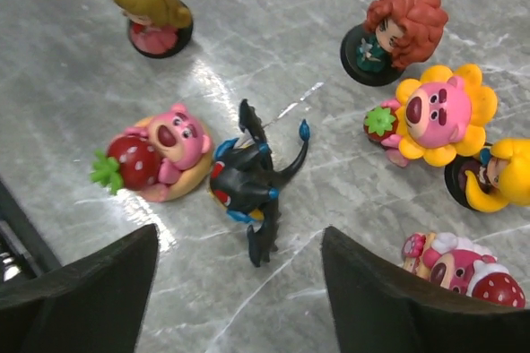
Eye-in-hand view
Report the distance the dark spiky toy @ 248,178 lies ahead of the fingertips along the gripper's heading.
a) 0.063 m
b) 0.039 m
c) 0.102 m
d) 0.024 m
b
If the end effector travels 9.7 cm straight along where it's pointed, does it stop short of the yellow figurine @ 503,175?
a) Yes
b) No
b
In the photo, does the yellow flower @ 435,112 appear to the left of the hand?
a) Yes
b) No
b
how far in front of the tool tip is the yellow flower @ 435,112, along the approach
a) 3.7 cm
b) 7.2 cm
b
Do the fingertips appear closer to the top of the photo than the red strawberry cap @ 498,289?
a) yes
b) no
a
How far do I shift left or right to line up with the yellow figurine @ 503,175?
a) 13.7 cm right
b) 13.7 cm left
a
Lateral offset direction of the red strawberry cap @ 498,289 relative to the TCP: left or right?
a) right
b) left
a
